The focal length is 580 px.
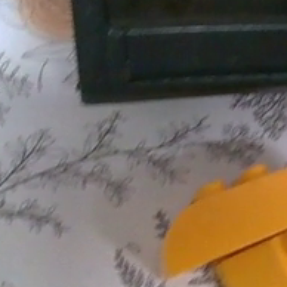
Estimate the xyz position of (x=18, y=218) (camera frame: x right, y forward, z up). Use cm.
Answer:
(-4.2, 21.0, -2.6)

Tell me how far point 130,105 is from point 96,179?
3.1 cm

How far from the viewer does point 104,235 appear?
0.689ft

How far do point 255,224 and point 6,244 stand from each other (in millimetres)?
85

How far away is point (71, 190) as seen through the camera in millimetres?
214

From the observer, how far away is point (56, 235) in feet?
0.687

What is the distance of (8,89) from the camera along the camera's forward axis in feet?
0.732

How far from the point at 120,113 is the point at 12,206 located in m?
0.050

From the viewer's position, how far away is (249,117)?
8.86 inches

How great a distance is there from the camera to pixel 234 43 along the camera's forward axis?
0.188 meters

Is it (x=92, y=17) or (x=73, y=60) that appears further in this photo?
(x=73, y=60)

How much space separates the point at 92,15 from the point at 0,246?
0.085 meters

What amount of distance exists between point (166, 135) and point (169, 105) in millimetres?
12

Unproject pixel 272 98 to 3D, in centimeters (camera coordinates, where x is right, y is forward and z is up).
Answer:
(5.2, 22.8, 1.8)

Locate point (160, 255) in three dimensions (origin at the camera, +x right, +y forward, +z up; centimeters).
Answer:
(0.6, 20.9, -4.0)

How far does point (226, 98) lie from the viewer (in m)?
0.227

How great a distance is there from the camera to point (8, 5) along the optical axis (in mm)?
232

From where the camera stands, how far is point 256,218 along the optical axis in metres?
0.182

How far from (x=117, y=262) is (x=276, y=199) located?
0.061m
